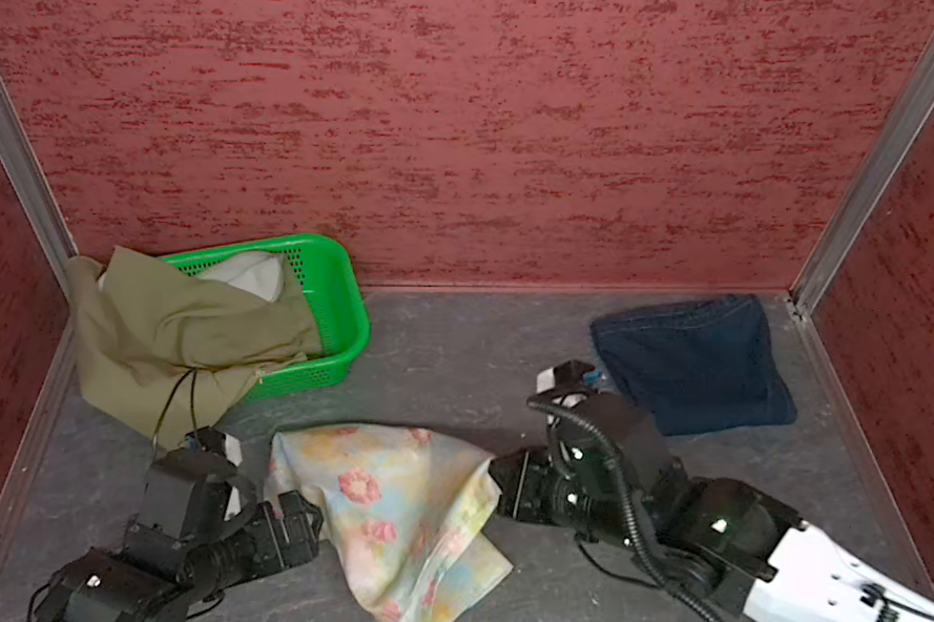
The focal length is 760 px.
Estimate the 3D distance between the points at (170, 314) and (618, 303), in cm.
70.6
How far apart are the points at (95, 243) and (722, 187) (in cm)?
96.0
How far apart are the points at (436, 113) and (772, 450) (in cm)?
65.4
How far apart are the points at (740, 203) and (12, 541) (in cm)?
112.3
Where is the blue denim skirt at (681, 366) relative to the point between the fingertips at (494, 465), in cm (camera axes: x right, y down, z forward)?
31.7, -9.7, 37.1
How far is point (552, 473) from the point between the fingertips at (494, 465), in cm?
10.9
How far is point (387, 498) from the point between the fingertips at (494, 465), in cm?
18.9
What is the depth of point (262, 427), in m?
1.06
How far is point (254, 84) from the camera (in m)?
0.99
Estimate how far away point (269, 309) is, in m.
1.18
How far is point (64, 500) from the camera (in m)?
1.00
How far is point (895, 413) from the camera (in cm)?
105.5
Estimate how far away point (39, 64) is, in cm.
96.6
